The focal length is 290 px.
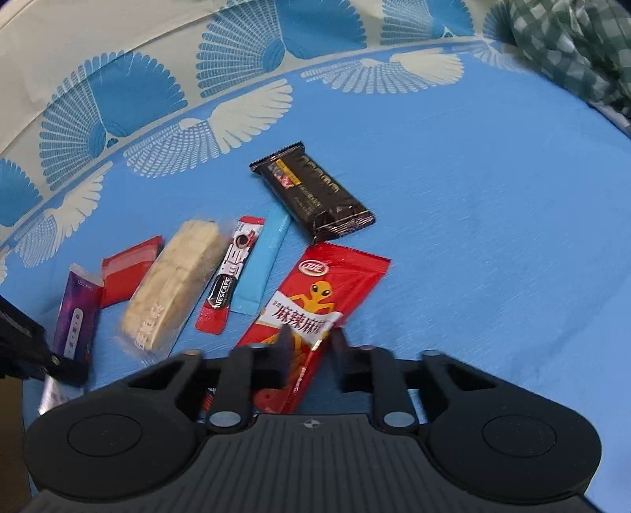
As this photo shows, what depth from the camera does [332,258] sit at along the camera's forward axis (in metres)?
0.19

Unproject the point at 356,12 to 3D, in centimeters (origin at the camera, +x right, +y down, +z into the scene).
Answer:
(6.8, -39.9, 33.8)

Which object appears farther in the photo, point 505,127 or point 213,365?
point 505,127

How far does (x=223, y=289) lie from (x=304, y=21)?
41.4cm

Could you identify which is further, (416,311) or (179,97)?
(179,97)

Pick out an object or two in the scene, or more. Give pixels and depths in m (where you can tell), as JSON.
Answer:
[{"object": "red alien snack pack", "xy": [316, 312], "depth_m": 0.153}, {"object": "green checked cloth", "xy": [572, 51]}, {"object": "light blue stick", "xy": [262, 261], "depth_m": 0.214}, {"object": "Nescafe stick", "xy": [231, 272], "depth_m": 0.212}, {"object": "black chocolate bar", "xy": [314, 191], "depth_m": 0.226}]

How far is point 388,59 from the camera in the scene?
1.283ft

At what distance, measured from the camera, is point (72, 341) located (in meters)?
0.18

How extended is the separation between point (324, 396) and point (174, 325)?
0.11 metres

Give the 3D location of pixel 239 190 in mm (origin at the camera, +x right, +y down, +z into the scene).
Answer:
(-70, -70, 269)

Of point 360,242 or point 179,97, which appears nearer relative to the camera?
point 360,242

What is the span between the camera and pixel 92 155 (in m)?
0.35

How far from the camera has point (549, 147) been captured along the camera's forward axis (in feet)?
0.75

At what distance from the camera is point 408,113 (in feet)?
0.97

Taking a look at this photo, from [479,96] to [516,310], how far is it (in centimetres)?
31.2

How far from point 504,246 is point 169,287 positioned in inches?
9.35

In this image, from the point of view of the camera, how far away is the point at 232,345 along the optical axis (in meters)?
0.18

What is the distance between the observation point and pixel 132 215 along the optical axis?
0.29 meters
